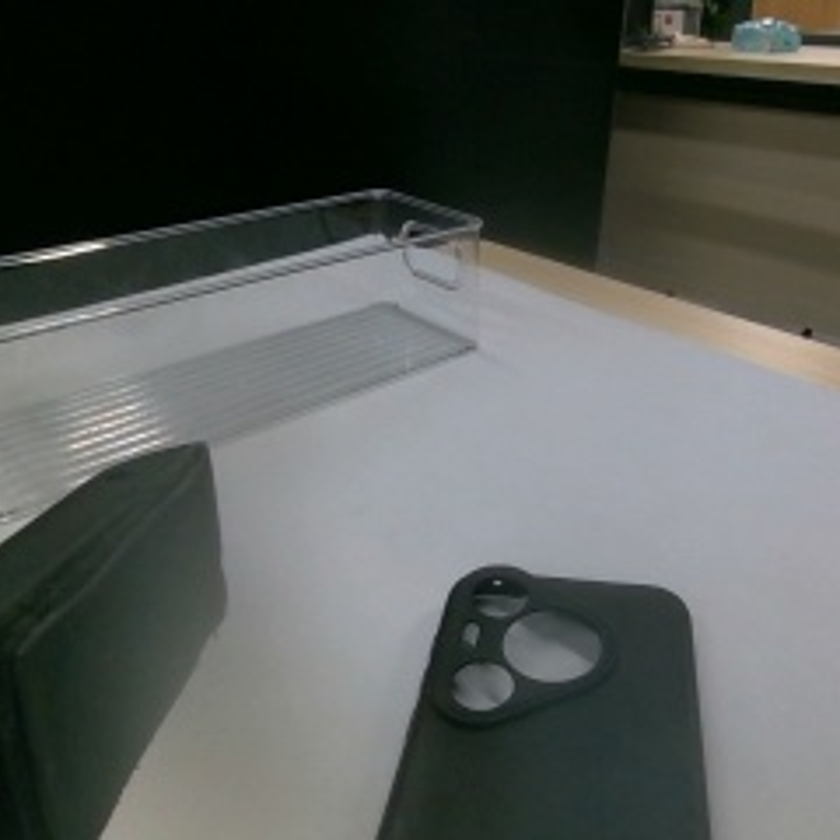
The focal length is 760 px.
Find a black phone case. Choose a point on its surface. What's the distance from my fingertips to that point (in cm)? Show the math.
Where the fingertips would meet: pixel (576, 477), depth ≈ 11.2 cm
Black phone case: pixel (561, 764), depth ≈ 19.1 cm
Ahead = object depth - fingertip depth = 19.1 - 11.2 = 7.9 cm
Right of the fingertips ≈ 0.3 cm
Down from the fingertips ≈ 7.8 cm
Distance = √(ahead² + right² + down²) = √(7.9² + 0.3² + 7.8²) = 11.1 cm
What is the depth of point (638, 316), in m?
0.514
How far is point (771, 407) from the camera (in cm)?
37.7
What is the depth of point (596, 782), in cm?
18.7
